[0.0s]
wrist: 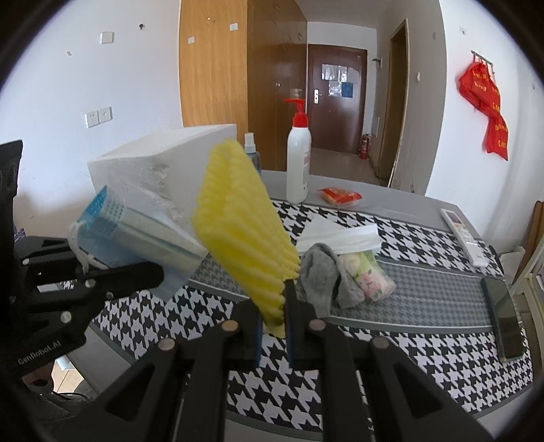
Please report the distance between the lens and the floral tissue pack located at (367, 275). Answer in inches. 8.6
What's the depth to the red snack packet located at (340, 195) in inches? 15.3
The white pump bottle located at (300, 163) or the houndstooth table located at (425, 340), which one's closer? houndstooth table
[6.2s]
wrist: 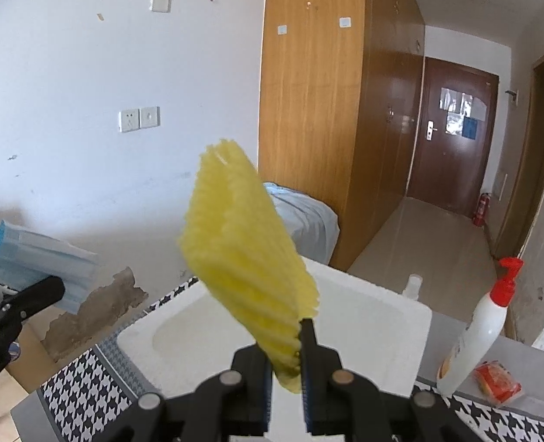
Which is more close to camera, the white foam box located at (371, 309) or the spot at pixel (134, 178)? white foam box located at (371, 309)
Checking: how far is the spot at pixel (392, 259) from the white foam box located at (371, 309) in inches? 76.7
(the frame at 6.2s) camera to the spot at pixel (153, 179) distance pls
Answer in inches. 42.1
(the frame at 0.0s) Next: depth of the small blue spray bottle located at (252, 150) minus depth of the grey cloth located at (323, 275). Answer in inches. 7.5
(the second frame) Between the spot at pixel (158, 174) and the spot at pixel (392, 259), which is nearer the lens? spot at pixel (158, 174)
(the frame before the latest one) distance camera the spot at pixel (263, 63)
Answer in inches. 49.7
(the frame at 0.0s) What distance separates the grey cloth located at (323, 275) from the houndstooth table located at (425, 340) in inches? 6.0
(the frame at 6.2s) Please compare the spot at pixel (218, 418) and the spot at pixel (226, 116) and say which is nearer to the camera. spot at pixel (218, 418)
